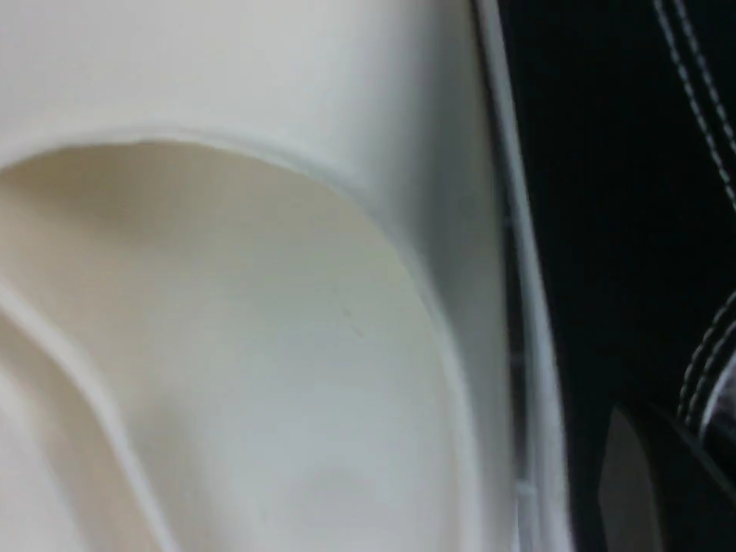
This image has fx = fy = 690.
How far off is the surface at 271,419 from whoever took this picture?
18.4 centimetres or so.
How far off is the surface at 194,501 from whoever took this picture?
18.7 centimetres or so.
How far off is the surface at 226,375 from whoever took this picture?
18.2 centimetres or so.
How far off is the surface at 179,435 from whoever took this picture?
18.6 centimetres or so.
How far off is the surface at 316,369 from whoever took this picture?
17.9 centimetres or so.
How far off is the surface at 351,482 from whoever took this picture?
18.4 centimetres or so.
